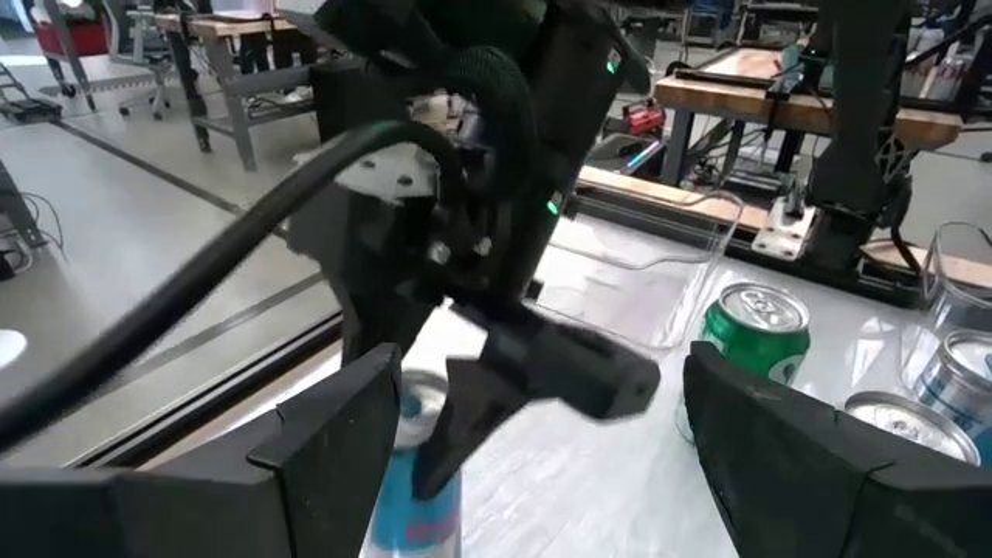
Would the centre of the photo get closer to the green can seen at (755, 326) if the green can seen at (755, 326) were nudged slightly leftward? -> Yes.
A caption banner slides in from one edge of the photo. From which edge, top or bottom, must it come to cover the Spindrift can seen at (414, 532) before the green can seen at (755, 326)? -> Bottom.
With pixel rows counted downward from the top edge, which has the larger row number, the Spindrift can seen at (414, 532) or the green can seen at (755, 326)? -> The Spindrift can.
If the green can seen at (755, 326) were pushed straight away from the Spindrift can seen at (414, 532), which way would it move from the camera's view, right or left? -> Right.
